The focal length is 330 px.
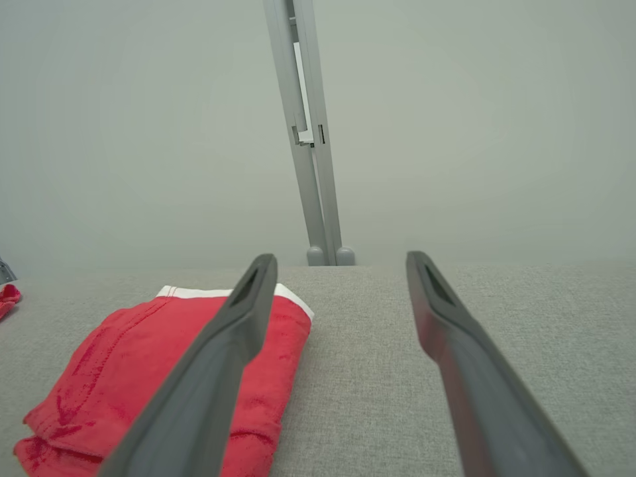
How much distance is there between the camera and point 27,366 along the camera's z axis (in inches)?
12.72

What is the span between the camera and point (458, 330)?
0.078 metres

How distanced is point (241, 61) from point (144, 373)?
552mm

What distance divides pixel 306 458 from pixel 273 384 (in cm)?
4.9

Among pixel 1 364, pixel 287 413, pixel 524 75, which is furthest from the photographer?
pixel 524 75

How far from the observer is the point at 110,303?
1.346 ft

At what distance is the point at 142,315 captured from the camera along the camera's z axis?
25.7 centimetres

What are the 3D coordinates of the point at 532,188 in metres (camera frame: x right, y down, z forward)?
(0.385, -0.089, 0.567)

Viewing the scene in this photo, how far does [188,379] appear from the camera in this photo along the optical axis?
0.215 ft

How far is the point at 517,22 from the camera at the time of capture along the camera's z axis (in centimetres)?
46.5

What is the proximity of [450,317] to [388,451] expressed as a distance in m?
0.165

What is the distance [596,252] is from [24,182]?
1.309 m

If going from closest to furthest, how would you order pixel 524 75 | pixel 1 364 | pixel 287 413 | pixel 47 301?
pixel 287 413, pixel 1 364, pixel 47 301, pixel 524 75

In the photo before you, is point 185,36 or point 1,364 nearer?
point 1,364

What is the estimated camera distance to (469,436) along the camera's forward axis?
0.063 m

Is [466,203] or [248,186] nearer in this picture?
[466,203]

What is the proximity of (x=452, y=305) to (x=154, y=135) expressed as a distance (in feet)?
2.480

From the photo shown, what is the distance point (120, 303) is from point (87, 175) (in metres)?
0.534

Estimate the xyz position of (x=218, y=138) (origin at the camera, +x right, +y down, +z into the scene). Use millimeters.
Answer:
(-199, -201, 667)

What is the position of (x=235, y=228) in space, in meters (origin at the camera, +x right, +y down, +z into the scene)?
(-0.188, -0.023, 0.761)

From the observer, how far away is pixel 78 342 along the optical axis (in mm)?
344

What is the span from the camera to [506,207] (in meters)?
0.594
